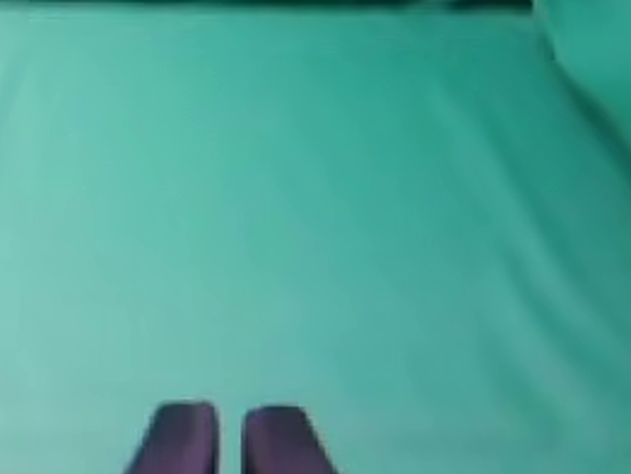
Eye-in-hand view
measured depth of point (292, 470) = 4 in
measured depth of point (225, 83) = 25 in
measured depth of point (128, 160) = 21 in
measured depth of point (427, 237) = 19 in
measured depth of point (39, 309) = 17 in
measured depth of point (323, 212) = 20 in
